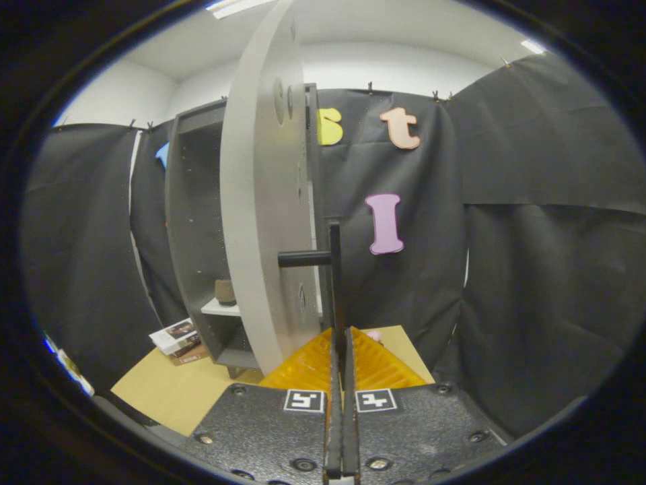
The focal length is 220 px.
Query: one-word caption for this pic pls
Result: Cabinet
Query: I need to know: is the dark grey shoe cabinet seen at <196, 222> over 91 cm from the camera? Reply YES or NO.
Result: NO
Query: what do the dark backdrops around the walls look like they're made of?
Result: They look like black fabric sheets.
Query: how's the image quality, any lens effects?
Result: Fisheye distortion, dark vignetted edges
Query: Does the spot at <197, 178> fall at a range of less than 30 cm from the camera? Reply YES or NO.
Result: NO
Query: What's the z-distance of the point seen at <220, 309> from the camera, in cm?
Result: around 52.7 cm
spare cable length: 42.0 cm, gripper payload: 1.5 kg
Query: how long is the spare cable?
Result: The spare cable is 42.0 cm long.
